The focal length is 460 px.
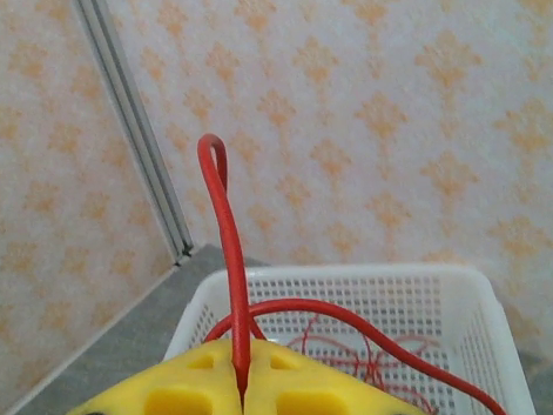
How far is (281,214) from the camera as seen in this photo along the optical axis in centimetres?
69.2

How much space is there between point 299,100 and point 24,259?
46.8 cm

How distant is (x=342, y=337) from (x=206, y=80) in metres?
0.39

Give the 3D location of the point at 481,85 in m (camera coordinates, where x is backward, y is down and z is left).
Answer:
(-0.423, -0.111, -0.186)

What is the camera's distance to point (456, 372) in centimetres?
54.3

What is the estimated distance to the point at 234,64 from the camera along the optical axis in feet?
1.91

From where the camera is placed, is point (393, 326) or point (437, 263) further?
point (393, 326)

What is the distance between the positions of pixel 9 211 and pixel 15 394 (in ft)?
0.96

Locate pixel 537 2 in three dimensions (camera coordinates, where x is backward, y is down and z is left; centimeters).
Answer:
(-36.3, -16.0, -20.3)

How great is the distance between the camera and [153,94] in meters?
0.72

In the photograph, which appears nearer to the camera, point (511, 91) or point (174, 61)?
point (511, 91)

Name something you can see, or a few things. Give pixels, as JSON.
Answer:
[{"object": "red cable", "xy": [223, 219]}]

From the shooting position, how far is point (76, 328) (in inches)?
29.81

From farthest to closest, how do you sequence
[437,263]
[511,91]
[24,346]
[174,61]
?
[24,346], [174,61], [437,263], [511,91]

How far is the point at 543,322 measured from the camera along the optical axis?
1.723ft

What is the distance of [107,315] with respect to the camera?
31.60 inches

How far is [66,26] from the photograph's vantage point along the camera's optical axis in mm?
644

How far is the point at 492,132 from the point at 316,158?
213 millimetres
